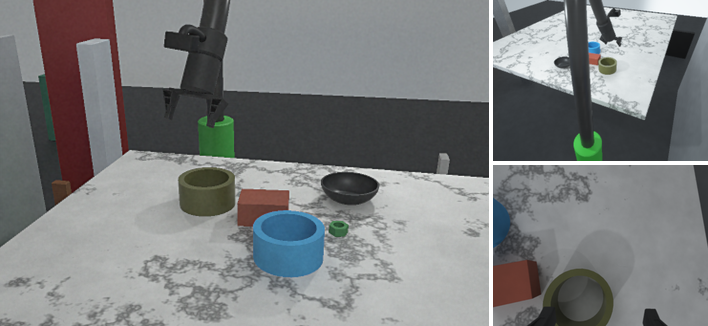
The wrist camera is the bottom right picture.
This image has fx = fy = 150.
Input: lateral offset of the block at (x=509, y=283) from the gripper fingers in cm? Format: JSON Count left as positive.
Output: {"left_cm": 12.7}
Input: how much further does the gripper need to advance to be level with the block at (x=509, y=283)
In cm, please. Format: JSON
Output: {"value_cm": 8.9}
